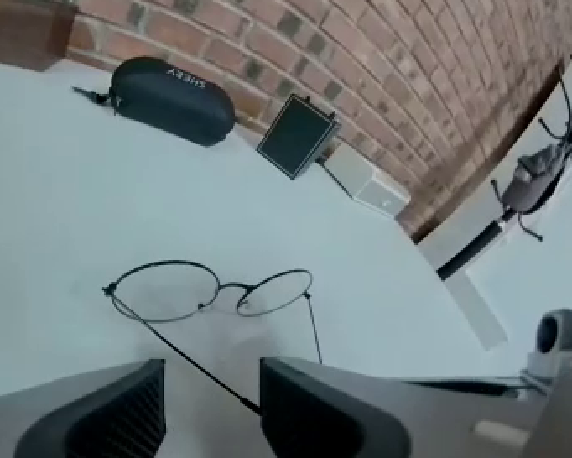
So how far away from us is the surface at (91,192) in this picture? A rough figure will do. 6 in
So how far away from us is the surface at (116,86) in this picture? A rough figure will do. 9 in
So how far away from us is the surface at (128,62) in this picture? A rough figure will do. 9 in
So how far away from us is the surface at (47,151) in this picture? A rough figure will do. 6 in
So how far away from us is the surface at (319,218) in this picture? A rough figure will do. 15 in
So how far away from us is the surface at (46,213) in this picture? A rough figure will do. 4 in
